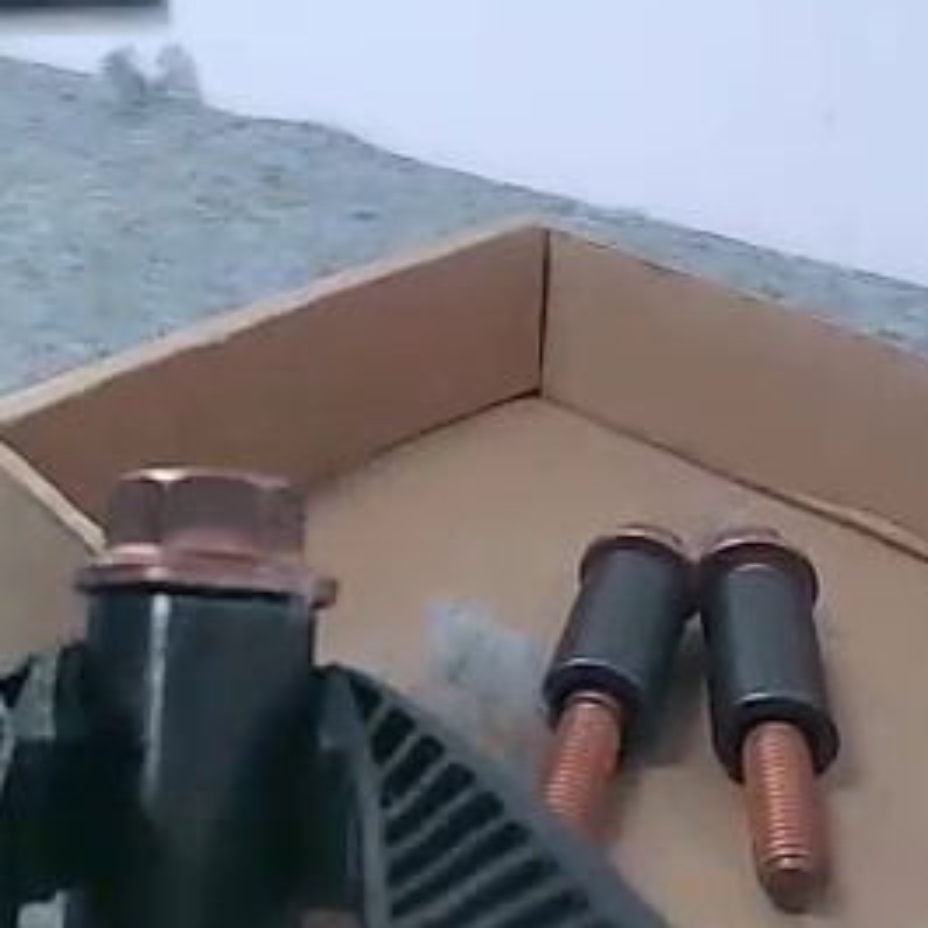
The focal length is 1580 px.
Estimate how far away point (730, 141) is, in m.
0.435
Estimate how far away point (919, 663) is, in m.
0.263
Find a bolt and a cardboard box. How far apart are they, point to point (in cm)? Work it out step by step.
Bolt: pixel (779, 740), depth ≈ 22.9 cm
Cardboard box: pixel (513, 390), depth ≈ 32.9 cm
Difference across the image ≈ 5.5 cm
Depth difference = 32.9 - 22.9 = 10.0 cm
Distance = √(difference across the image² + depth difference²) = √(5.5² + 10.0²) = 11.4 cm
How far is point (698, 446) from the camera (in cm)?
31.9
